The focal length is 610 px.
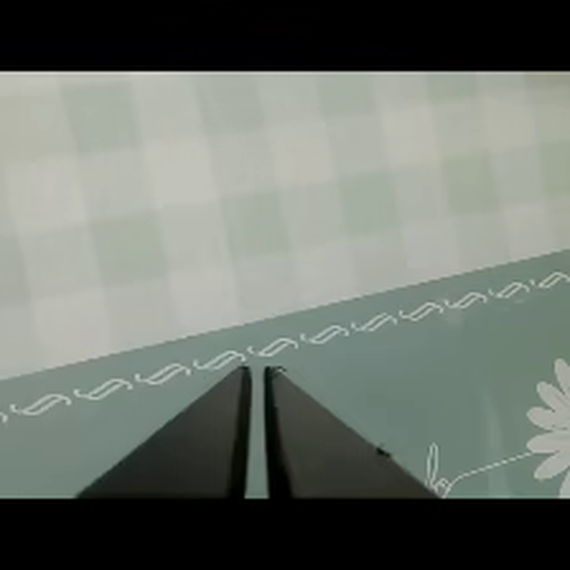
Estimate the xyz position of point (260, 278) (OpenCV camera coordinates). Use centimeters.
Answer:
(-0.3, -1.0, 38.1)

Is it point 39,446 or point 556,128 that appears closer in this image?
point 39,446

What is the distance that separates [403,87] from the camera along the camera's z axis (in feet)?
1.352

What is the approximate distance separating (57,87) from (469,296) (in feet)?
0.965

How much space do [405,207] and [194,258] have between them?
0.482 feet

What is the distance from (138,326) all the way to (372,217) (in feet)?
0.547

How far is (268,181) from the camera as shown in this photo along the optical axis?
38.4 cm

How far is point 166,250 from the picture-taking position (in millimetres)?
366

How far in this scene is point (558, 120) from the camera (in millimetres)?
445

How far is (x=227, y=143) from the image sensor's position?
1.241 ft

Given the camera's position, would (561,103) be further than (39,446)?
Yes

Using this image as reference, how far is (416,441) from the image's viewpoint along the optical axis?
0.403 m

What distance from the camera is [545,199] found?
1.441 feet

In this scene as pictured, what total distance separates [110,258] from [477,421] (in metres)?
0.264

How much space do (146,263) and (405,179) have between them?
18.1 centimetres

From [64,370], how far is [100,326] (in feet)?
0.103

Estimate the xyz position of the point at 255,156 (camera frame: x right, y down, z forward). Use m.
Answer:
(-0.006, -0.087, 0.383)

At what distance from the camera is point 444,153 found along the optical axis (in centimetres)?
41.9

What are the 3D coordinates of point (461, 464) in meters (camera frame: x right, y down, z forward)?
(0.132, 0.114, 0.411)

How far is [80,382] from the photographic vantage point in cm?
35.0
